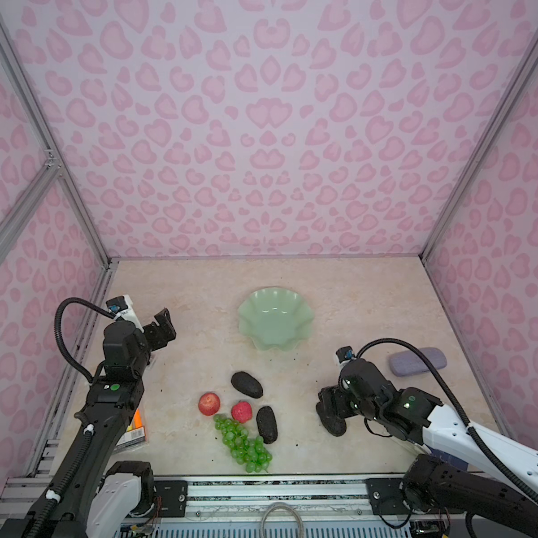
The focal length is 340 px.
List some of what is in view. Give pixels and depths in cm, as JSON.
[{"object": "red fake apple", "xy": [209, 403], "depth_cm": 84.6}, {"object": "green fake grape bunch", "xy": [252, 453], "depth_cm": 76.0}, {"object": "pink fake strawberry", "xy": [241, 412], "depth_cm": 83.0}, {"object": "green wavy fruit bowl", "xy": [273, 317], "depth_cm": 105.5}]
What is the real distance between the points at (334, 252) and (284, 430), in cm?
68.4
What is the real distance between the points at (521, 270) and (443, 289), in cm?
32.9
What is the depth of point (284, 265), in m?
1.215
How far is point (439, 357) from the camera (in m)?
0.955
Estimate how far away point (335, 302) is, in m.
1.105
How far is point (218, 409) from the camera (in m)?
0.869
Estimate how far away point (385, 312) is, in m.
1.079
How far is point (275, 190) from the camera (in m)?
1.064
